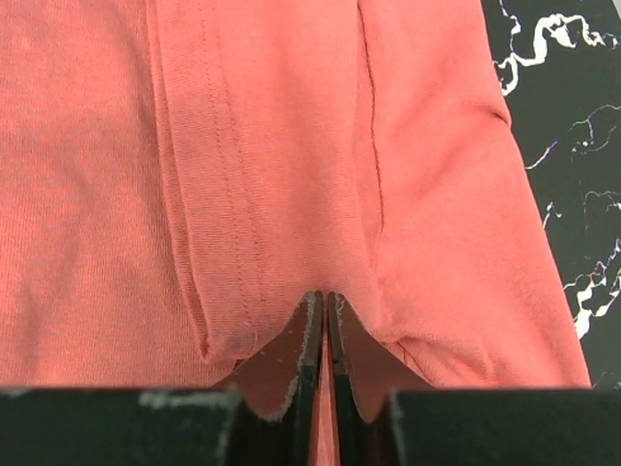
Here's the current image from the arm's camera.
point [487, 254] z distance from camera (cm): 21
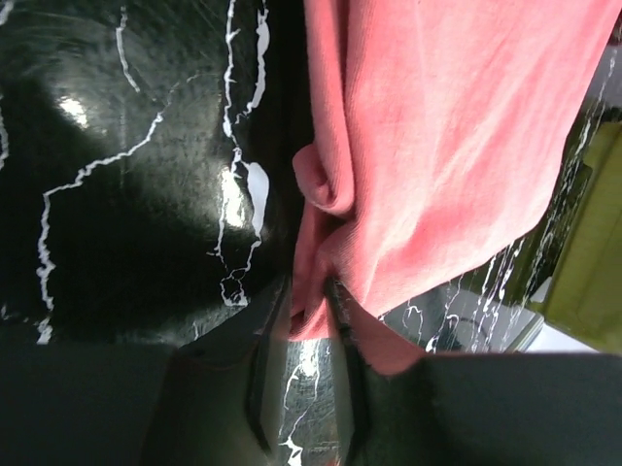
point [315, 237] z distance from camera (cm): 14
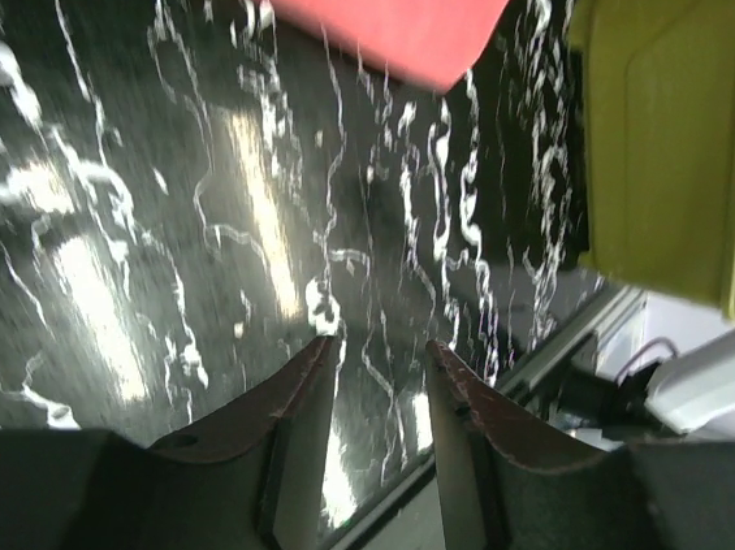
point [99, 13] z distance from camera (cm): 22
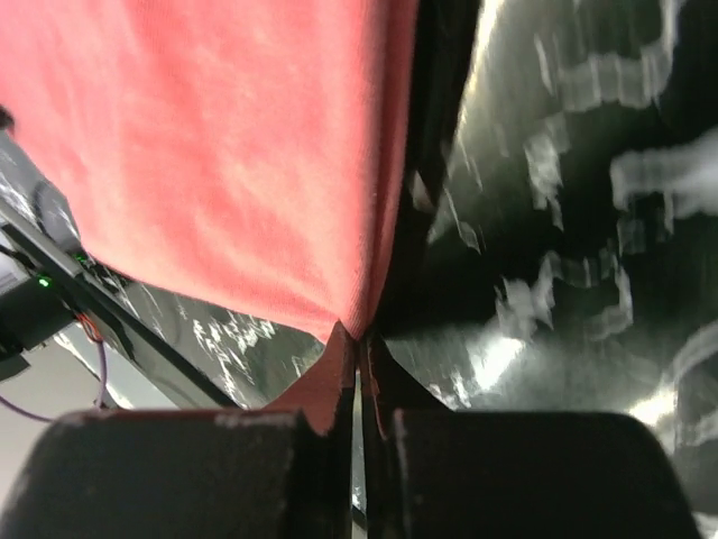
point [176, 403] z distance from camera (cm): 47
